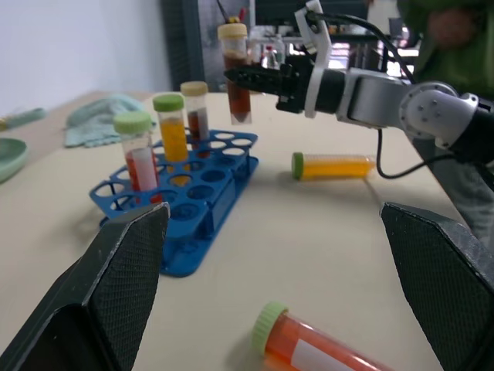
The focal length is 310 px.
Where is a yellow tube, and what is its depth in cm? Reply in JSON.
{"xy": [340, 165], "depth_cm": 40.5}
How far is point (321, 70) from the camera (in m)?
0.325
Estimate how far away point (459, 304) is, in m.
0.065
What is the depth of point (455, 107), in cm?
28.3
